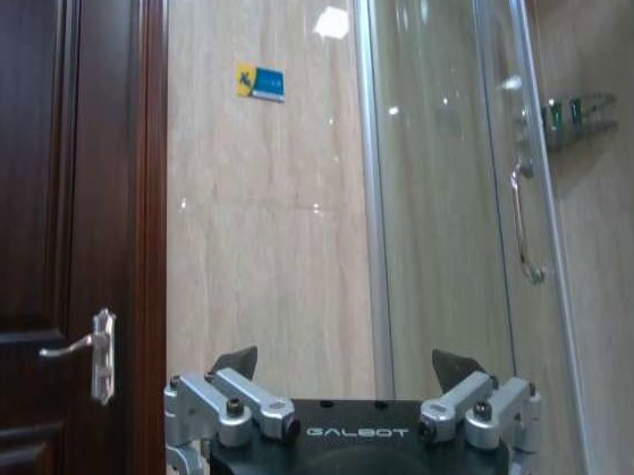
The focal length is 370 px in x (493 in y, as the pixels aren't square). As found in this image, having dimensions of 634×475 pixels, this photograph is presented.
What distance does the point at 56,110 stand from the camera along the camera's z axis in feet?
2.62

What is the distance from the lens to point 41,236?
0.77 meters

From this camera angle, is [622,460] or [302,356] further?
[622,460]

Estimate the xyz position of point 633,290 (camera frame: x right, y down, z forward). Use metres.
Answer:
(0.984, 0.124, 1.108)

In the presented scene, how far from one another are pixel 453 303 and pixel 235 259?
0.47 metres

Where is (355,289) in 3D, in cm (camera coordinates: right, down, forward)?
(9.6, 9.9, 92.1)

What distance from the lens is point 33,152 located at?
777 millimetres

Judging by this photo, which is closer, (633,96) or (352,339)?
(352,339)

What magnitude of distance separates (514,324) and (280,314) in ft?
1.56

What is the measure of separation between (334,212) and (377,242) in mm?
125

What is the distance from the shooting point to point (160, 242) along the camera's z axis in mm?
748

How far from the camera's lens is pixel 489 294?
2.145ft

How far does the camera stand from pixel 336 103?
3.185 ft

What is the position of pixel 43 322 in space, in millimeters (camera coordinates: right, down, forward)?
(-550, 128, 748)

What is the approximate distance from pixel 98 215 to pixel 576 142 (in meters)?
1.49

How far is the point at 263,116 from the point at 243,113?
0.160 feet

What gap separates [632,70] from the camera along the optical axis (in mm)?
1125

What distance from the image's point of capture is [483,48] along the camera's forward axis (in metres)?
0.69

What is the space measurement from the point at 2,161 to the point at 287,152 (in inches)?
22.97

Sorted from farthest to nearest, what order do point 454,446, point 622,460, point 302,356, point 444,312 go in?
point 622,460, point 302,356, point 444,312, point 454,446

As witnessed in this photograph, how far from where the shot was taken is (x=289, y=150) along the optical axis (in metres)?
0.90

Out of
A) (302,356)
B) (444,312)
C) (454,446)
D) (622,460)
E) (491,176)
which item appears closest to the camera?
(454,446)

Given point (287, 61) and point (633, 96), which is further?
point (633, 96)
